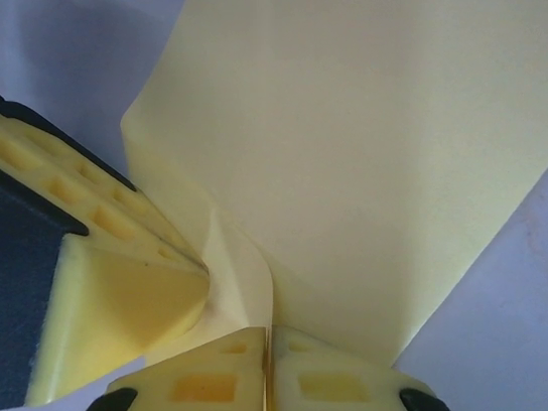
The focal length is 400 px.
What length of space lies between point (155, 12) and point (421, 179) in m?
0.093

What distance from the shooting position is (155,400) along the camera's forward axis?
61 mm

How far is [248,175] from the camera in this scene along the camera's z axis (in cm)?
10.2

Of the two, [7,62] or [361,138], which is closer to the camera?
[361,138]

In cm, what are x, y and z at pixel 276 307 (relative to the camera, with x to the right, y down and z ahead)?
(0.1, 2.5, 9.7)

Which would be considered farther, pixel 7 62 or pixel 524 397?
pixel 7 62

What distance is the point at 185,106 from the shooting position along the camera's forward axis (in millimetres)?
112

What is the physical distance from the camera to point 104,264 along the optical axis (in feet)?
0.237

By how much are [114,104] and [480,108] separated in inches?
4.11

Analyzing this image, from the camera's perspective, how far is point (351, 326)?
0.291 ft

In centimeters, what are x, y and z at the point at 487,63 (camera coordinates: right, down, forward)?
(4.2, -2.8, 7.8)

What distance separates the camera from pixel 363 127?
89 millimetres

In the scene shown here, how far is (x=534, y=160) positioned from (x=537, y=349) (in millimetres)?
35

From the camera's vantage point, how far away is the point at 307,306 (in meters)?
0.094

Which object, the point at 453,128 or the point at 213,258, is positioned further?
the point at 213,258

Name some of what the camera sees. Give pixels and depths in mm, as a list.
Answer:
- paper (377,165): 87 mm

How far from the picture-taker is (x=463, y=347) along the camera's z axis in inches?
3.09
